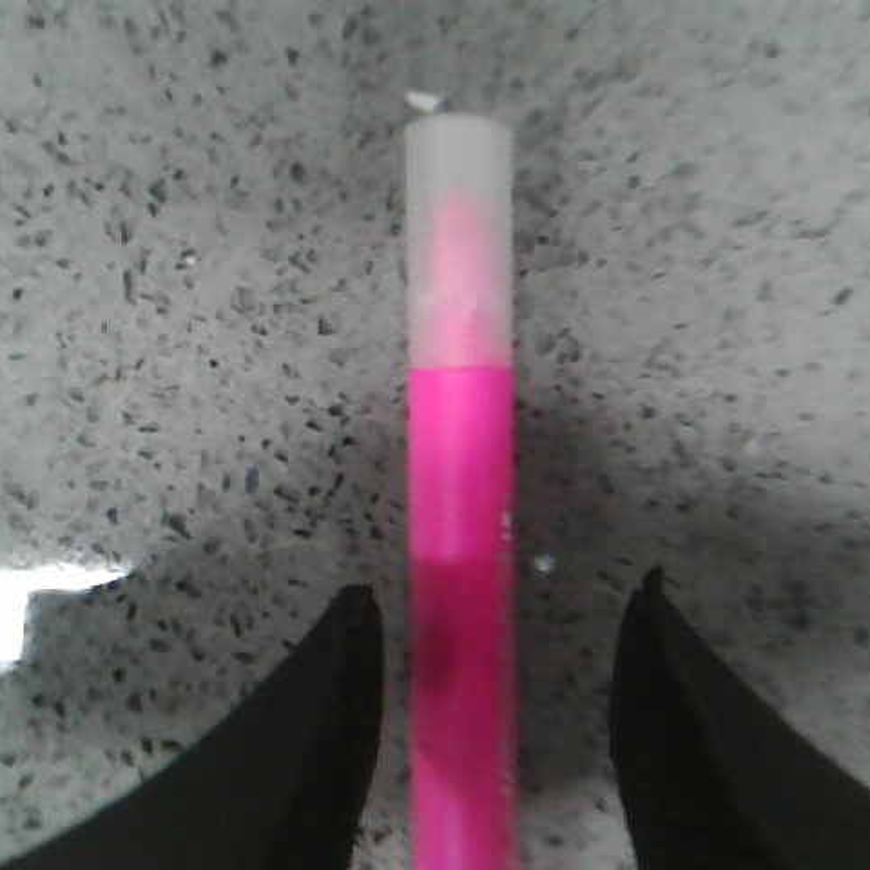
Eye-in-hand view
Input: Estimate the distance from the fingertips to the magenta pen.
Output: About 0.015 m straight-line.
